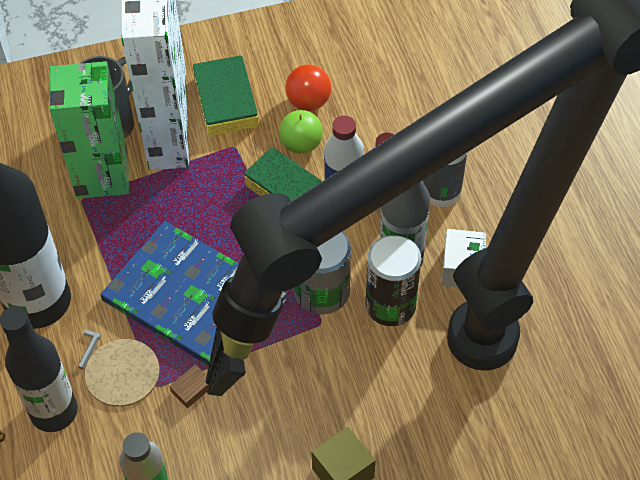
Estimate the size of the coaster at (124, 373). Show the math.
True size: about 9.2 cm
Opposite edges: (85, 373), (158, 373)
Apparent size = 158 - 85 = 73 px
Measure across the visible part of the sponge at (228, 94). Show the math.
True size: about 7.3 cm
Opposite edges: (200, 101), (250, 89)
Apparent size = sqrt((250 - 200)^2 + (101 - 89)^2) = 51 px
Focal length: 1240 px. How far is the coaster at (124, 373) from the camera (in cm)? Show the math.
Distance = focal length * true size / apparent size = 1240 * 9.2 / 73 = 156.3 cm
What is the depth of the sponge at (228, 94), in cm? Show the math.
Distance = focal length * true size / apparent size = 1240 * 7.3 / 51 = 177.5 cm
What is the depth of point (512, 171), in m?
1.740
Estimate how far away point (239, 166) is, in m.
1.748
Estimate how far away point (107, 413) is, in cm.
154.2
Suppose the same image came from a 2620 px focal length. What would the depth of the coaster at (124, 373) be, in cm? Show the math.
Distance = focal length * true size / apparent size = 2620 * 9.2 / 73 = 330.2 cm
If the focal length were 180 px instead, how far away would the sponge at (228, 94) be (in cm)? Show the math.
Distance = focal length * true size / apparent size = 180 * 7.3 / 51 = 25.8 cm
